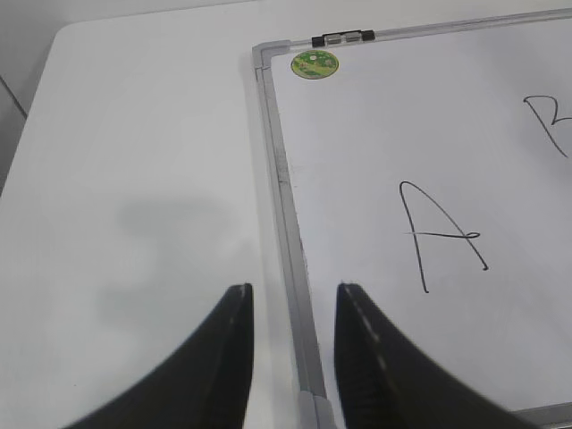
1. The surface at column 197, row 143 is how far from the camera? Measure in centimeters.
~46.8 cm
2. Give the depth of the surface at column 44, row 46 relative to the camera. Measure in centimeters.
~63.6 cm
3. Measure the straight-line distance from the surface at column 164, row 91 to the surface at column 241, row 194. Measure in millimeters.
~191 mm
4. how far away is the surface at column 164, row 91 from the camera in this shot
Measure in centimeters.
~52.6 cm
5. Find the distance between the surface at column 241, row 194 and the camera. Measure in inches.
~16.6 in
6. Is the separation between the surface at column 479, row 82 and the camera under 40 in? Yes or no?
yes
